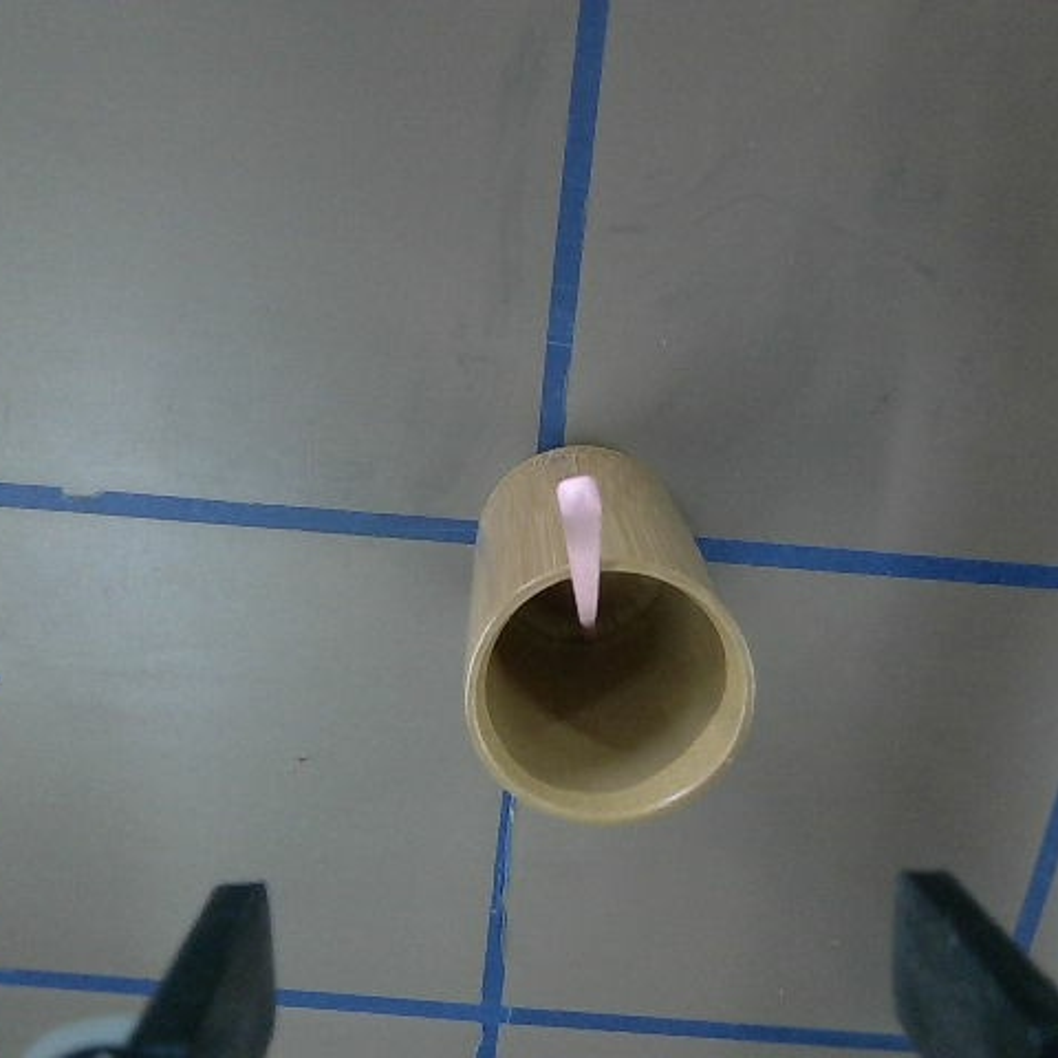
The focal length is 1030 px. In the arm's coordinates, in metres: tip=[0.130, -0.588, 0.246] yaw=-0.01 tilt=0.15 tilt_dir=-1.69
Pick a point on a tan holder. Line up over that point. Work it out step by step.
Tan holder: pixel (600, 728)
Spot straight below the gripper: (540, 510)
Offset right in the picture ≈ 0.017 m
Offset up in the picture ≈ -0.054 m
Picture right, in the arm's axes = (cos(yaw), sin(yaw)) = (cos(-0.01), sin(-0.01)) = (1.000, -0.010)
Picture up, in the arm's axes = (-sin(yaw), cos(yaw)) = (0.010, 1.000)
Move = offset right × picture right + offset up × picture up = 0.017 × (1.000, -0.010) + (-0.054) × (0.010, 1.000) = (0.016, -0.054) m
New position = tip + move = (0.130, -0.588) + (0.016, -0.054) = (0.146, -0.642) m
Length of the move = √(0.016² + (-0.054)²) = 0.056 m
Lined up before the move (within 0.02 m)? 0.056 ≥ 0.02, so no
